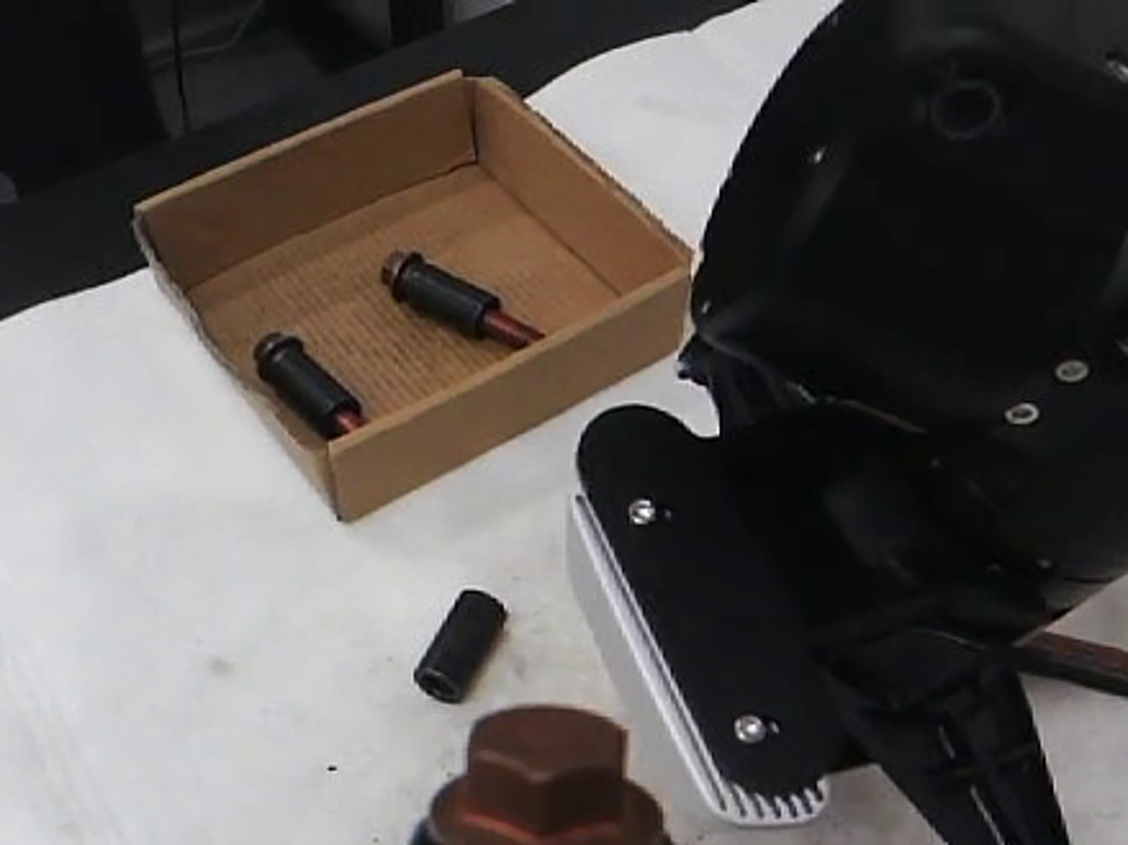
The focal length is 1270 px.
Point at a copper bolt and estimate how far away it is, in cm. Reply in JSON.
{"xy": [543, 800], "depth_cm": 10.5}
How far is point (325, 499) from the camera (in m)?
0.441
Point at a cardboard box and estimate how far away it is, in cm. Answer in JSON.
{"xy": [489, 414], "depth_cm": 44.4}
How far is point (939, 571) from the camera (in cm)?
24.6
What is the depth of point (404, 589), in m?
0.426
